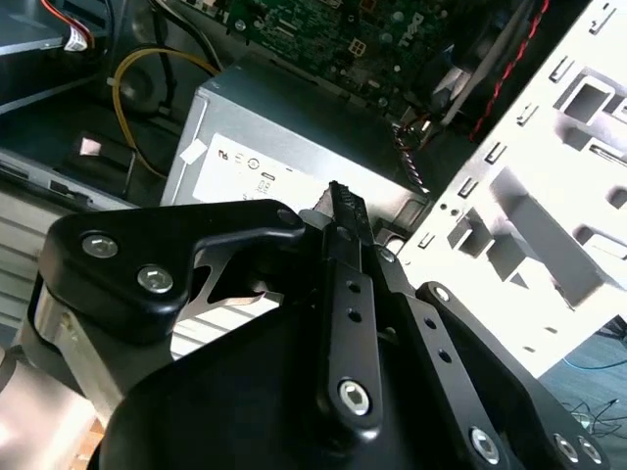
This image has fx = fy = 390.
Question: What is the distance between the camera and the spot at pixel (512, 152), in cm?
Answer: 19.1 centimetres

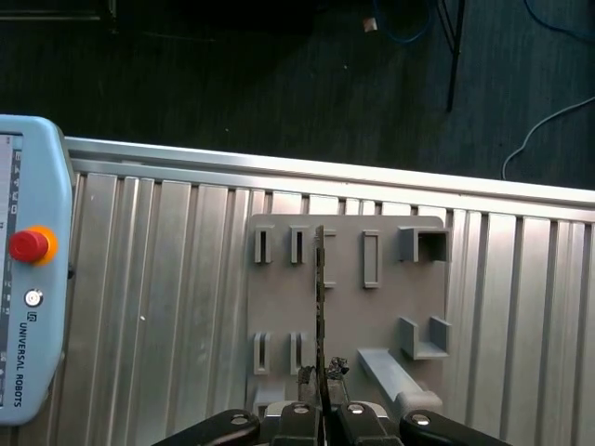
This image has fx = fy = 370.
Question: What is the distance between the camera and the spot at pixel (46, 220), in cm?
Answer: 34.5 centimetres

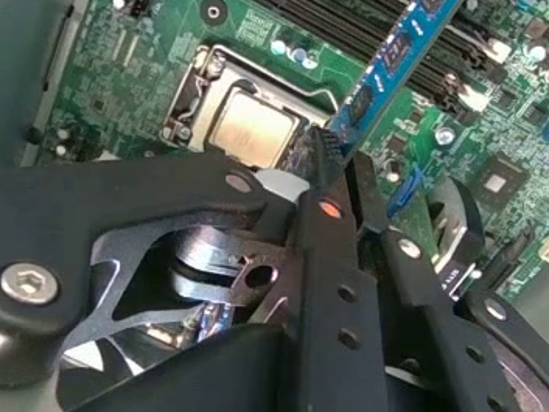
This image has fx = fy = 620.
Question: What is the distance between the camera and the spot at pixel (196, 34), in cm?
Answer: 26.5 centimetres

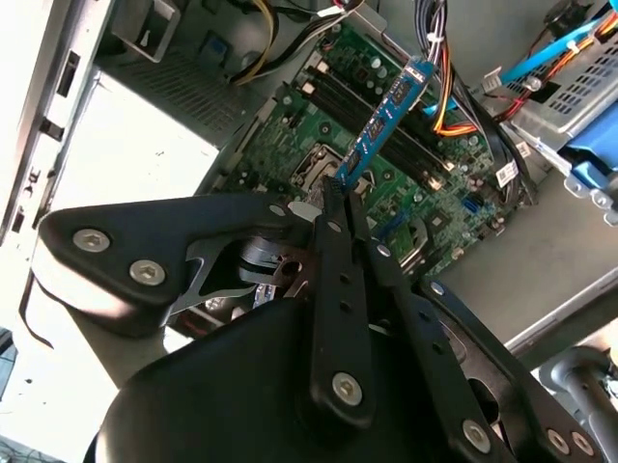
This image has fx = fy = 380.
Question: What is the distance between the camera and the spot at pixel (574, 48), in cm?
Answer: 25.4 centimetres

